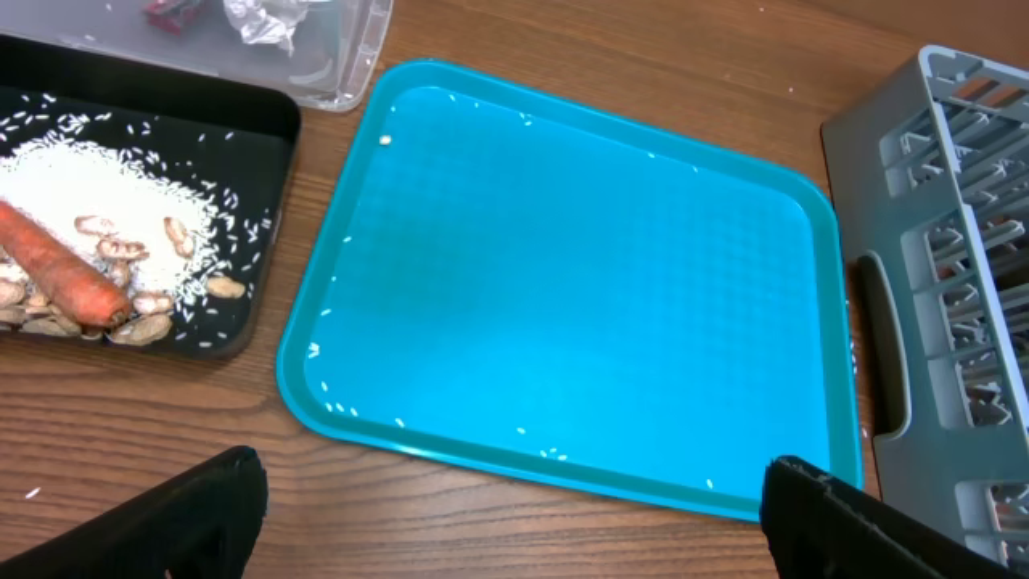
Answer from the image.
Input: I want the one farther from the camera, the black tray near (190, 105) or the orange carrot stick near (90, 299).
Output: the black tray
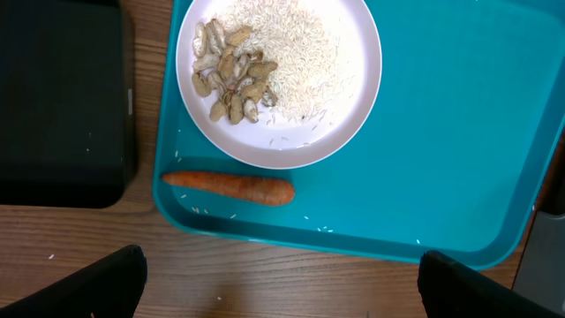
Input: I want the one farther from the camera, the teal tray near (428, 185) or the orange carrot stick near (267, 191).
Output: the teal tray
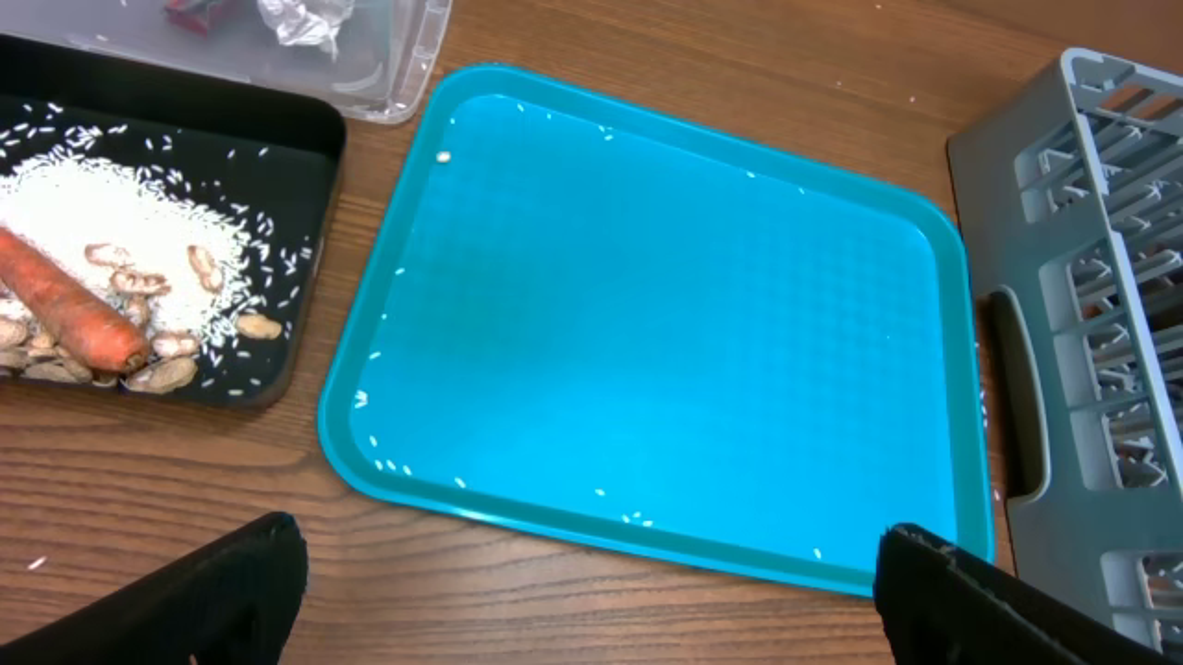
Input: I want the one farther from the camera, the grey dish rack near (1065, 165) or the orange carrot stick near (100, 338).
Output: the grey dish rack
